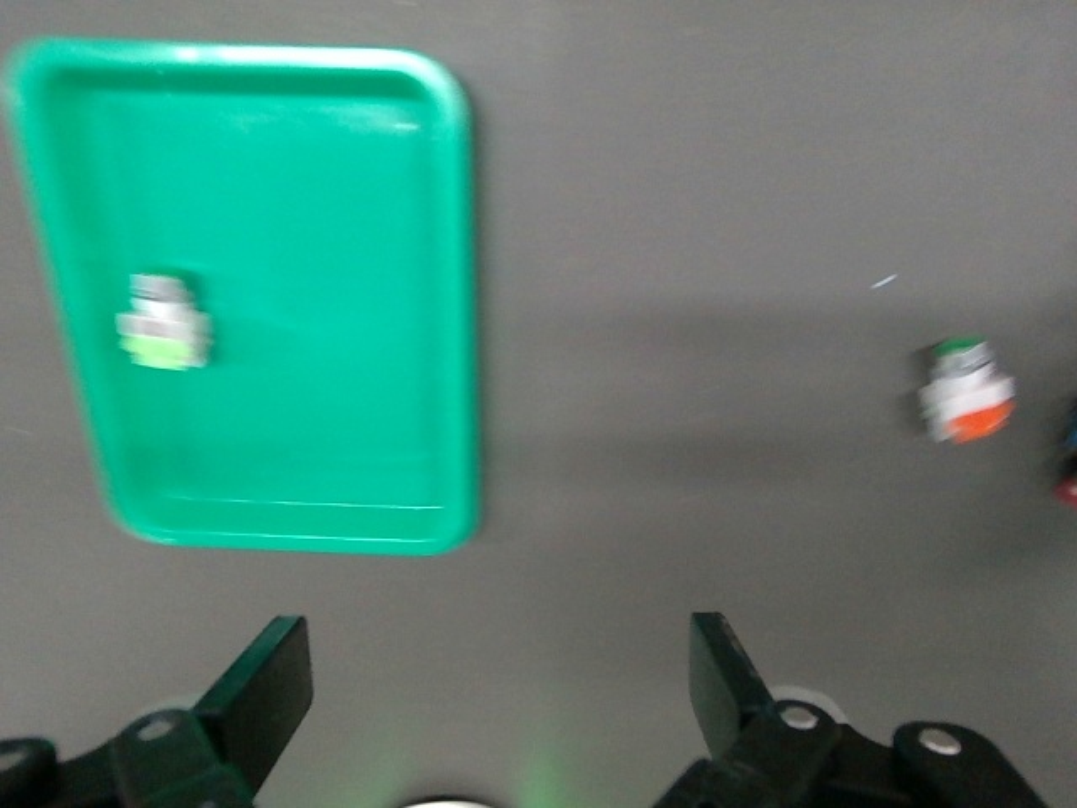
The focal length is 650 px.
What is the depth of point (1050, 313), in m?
0.429
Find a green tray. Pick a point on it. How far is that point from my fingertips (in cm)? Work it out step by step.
Where the fingertips would meet: at (502, 657), depth ~ 16.4 cm
Green tray: at (389, 253), depth ~ 42.7 cm
Ahead = object depth - fingertip depth = 42.7 - 16.4 = 26.3 cm
Right of the fingertips ~ -9.1 cm
Down from the fingertips ~ -16.6 cm
Straight-line distance = sqrt(ahead**2 + right**2 + down**2) = sqrt(26.3**2 + (-9.1)**2 + (-16.6)**2) = 32.4 cm
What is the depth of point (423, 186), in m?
0.410
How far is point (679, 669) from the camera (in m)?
0.548
